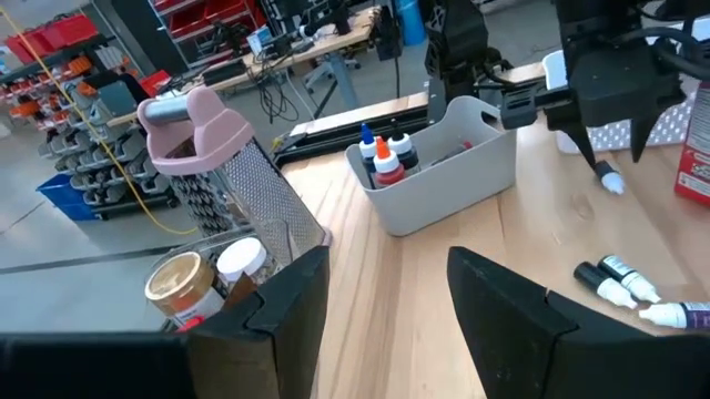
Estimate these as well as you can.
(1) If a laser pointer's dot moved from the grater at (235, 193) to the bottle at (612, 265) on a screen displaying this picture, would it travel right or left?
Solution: right
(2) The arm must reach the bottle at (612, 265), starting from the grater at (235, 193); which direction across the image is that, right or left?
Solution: right
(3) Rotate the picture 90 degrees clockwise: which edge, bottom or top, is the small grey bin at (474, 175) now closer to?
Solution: bottom
